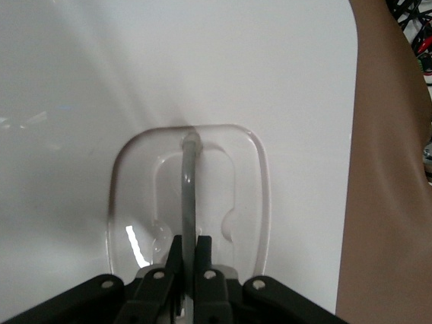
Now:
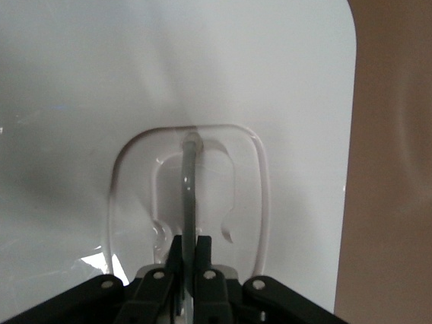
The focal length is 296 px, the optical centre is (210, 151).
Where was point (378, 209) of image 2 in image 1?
[382, 265]
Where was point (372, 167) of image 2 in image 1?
[366, 222]
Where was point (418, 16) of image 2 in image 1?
[374, 76]
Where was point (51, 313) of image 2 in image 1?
on the gripper
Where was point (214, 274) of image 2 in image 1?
on the gripper
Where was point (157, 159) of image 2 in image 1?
moved
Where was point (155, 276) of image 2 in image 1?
on the gripper
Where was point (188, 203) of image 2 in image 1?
moved
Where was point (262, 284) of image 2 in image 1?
on the gripper
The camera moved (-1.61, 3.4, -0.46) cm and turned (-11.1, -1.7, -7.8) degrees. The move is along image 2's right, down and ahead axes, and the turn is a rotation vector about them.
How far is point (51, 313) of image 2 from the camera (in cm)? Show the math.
Same point in image 1: it moves with the camera, so can't triangulate
Estimated depth ≈ 9.4 cm
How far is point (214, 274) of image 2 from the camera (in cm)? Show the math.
Same point in image 1: it moves with the camera, so can't triangulate
Estimated depth ≈ 11.8 cm
